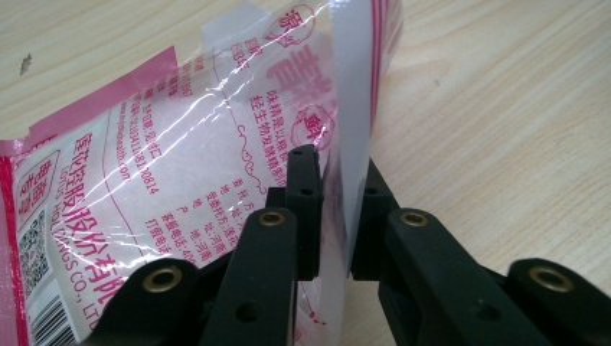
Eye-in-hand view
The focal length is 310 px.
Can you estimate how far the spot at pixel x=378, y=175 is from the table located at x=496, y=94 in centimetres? 9.3 cm
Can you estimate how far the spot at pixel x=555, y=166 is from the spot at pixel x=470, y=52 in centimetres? 6.6 cm
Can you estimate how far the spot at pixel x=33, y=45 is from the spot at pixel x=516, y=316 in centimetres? 26.4 cm
